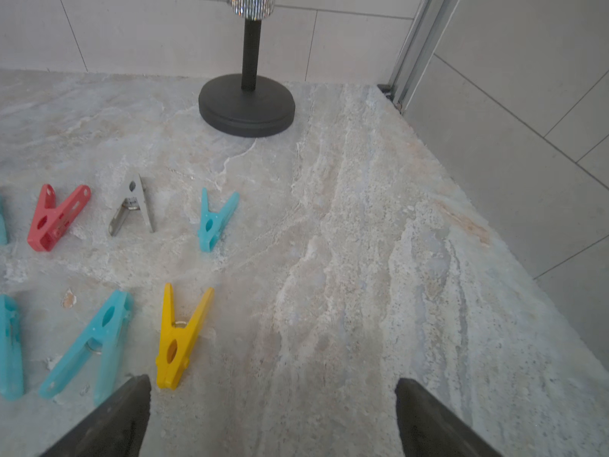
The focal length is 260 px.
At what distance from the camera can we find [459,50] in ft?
1.222

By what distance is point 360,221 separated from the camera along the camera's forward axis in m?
0.229

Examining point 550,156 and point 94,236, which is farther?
point 550,156

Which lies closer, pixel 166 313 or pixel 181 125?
pixel 166 313

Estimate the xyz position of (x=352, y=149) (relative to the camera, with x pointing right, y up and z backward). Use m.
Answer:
(0.050, 0.081, -0.298)

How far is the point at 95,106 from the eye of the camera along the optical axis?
263mm

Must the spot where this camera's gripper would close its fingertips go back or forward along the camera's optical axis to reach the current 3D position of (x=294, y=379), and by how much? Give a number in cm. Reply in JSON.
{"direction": "forward", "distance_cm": 4.9}

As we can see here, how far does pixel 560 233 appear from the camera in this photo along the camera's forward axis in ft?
0.907

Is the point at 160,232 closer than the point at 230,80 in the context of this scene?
Yes

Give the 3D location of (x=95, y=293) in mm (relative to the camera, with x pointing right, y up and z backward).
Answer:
(-132, -38, -144)

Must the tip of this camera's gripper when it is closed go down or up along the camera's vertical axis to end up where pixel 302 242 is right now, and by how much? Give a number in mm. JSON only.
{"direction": "up", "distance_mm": 44}

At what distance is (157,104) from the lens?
284mm

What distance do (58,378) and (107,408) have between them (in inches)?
3.02

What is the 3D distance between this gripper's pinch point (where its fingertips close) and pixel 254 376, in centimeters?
5.2

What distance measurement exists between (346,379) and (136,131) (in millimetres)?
282

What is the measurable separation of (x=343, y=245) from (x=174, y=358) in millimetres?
138

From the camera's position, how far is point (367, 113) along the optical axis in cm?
36.0

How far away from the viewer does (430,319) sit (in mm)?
183

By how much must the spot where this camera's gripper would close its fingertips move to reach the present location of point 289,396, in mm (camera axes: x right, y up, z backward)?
(3, -30, -43)

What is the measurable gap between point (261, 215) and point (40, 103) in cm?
28.1

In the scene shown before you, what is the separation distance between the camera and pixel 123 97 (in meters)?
0.283

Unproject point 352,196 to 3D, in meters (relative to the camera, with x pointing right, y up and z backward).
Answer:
(0.042, 0.027, -0.247)

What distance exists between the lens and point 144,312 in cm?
14.4

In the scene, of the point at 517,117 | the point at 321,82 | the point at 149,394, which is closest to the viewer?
the point at 149,394

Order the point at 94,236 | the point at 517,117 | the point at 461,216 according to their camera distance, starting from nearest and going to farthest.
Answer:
the point at 94,236, the point at 461,216, the point at 517,117

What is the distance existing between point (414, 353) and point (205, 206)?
17.0 centimetres

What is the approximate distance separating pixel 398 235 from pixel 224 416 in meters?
0.178
